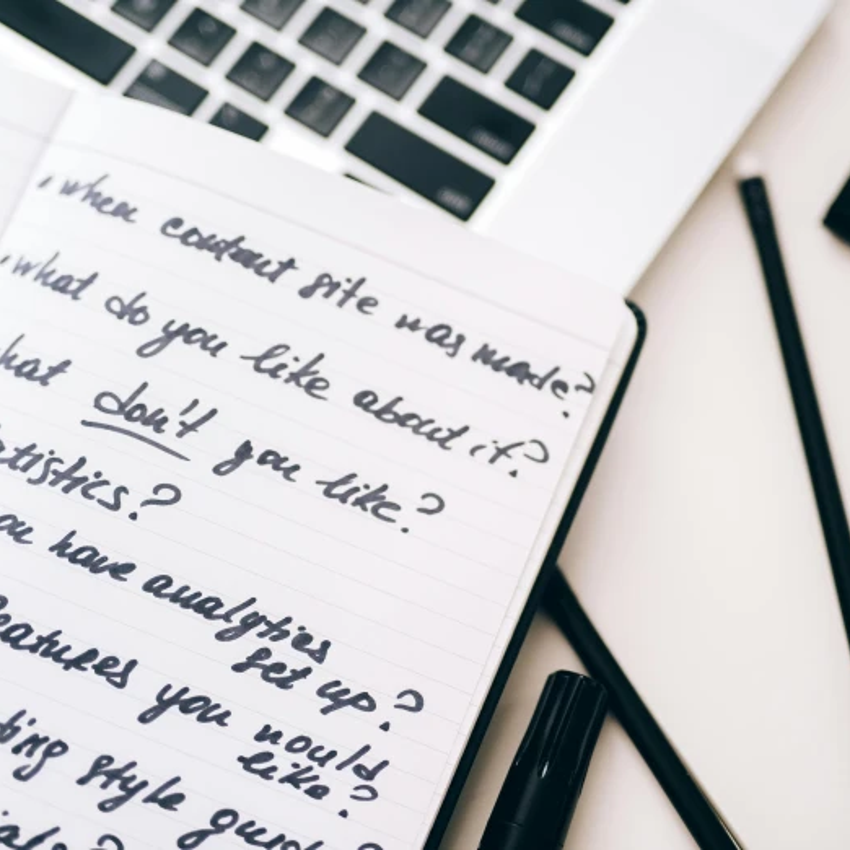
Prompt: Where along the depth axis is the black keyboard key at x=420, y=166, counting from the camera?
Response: 300 mm.

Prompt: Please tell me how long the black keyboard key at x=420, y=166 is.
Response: 36 mm.

